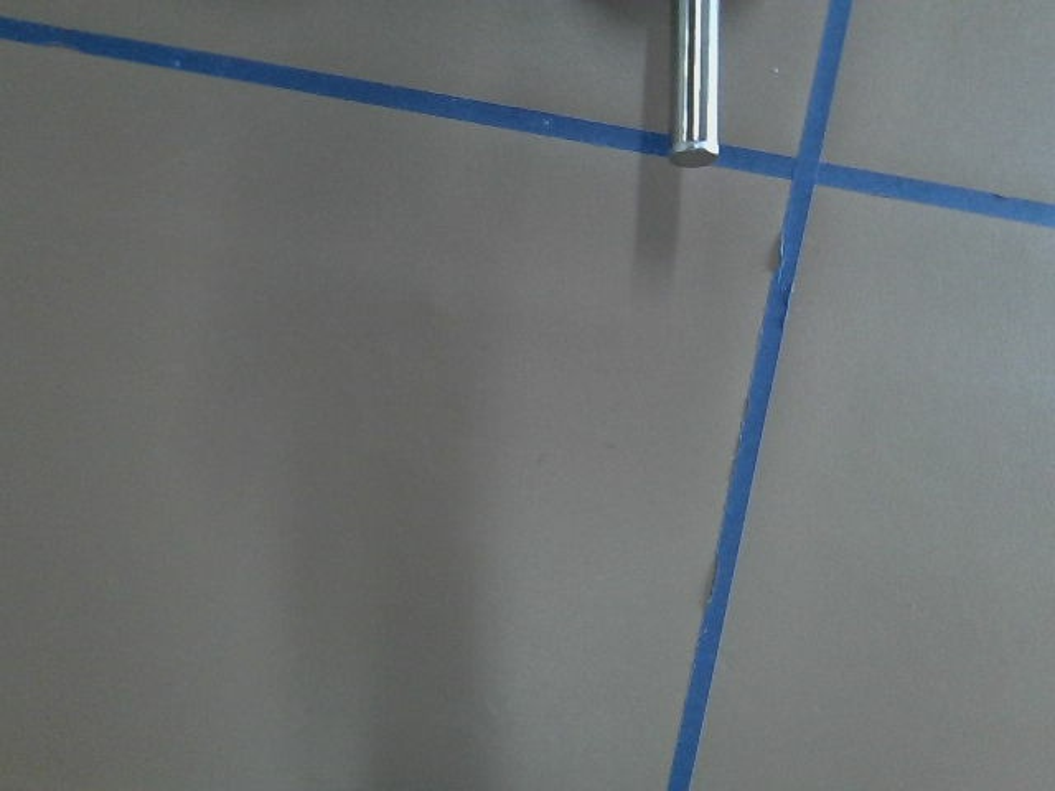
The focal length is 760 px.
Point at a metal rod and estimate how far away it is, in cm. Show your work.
Position in the image: (694, 114)
Edges: (674, 82), (718, 83)
Apparent size = sqrt((718 - 674)^2 + (83 - 82)^2) = 44 px
Actual size ≈ 1.7 cm
Distance = focal length * actual size / apparent size = 760 * 1.7 / 44 = 29.4 cm
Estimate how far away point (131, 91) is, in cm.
34.7
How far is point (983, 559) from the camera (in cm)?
35.3
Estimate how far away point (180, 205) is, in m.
0.350
